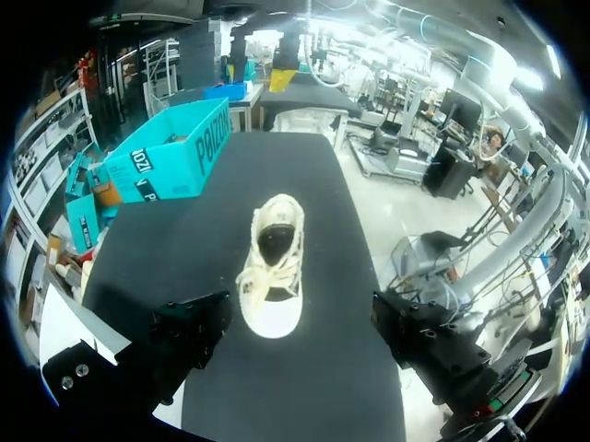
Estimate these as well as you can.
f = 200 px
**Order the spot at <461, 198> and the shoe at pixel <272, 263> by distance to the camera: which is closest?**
the shoe at pixel <272, 263>

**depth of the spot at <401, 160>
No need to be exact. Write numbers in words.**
one hundred seventy centimetres

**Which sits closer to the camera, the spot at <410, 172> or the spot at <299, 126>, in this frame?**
the spot at <410, 172>

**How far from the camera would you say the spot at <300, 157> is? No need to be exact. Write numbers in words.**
fifty-nine centimetres

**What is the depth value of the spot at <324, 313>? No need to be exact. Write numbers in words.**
thirty centimetres

